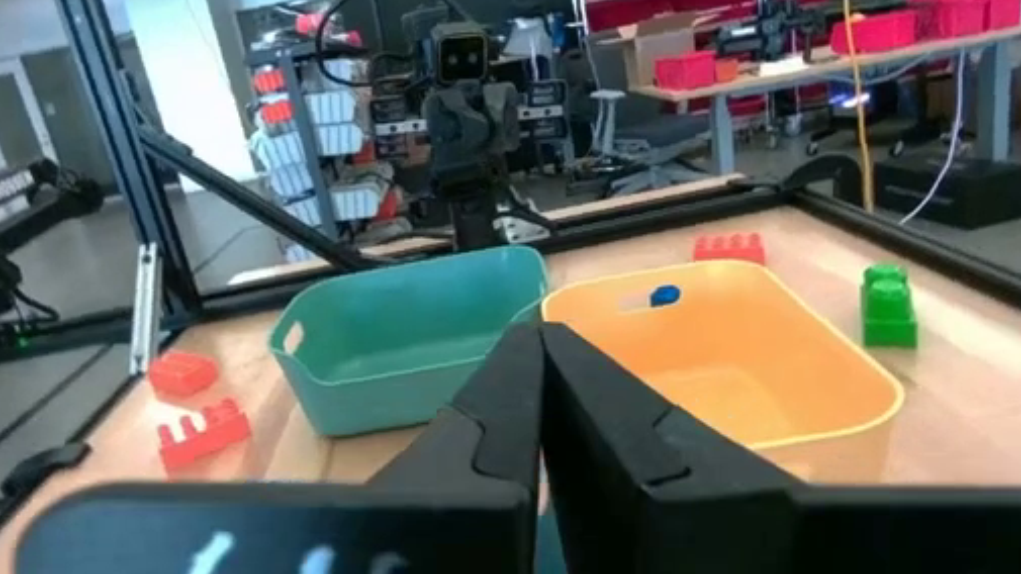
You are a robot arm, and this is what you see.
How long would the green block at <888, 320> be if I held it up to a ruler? About 5.5 cm
